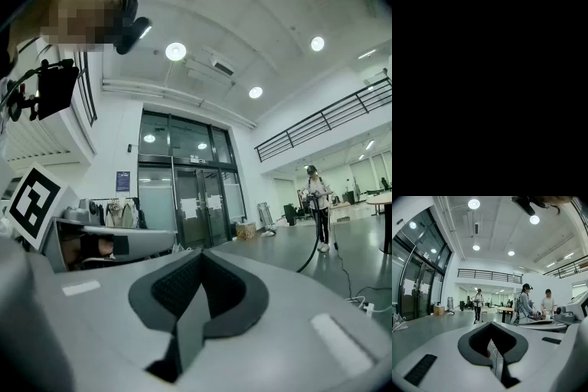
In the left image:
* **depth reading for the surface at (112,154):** 7.8 feet
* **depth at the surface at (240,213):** 13.8 feet
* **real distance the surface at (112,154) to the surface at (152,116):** 7.0 feet
